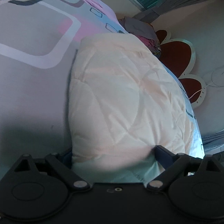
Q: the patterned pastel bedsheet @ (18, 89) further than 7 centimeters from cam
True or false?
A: True
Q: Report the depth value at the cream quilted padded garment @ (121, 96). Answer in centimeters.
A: 14 centimeters
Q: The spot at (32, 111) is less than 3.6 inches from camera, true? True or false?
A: False
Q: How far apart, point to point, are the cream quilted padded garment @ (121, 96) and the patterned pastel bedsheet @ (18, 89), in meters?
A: 0.13 meters
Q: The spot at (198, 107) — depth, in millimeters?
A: 1102 millimeters
